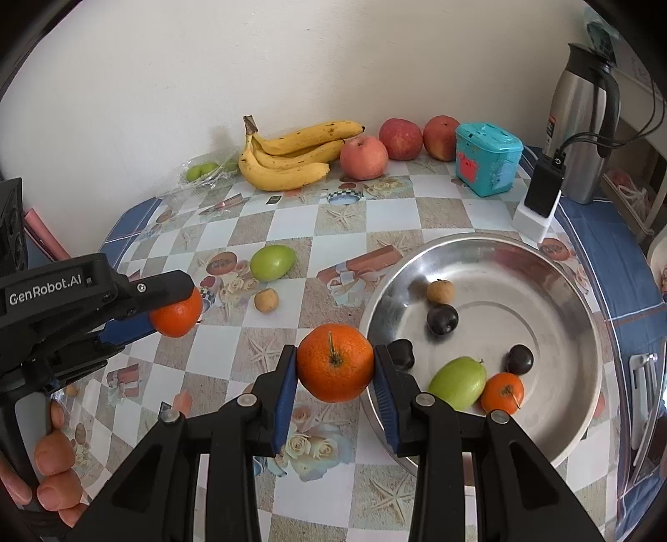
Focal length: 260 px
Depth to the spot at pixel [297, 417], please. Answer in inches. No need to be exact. Maybe 8 in.
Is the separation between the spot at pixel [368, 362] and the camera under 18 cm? Yes
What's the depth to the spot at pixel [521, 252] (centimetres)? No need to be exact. It's 21 cm away.
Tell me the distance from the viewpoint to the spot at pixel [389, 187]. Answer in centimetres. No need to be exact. 34 cm.
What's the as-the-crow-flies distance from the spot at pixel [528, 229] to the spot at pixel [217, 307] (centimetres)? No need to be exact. approx 40 cm
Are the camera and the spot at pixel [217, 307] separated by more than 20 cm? Yes
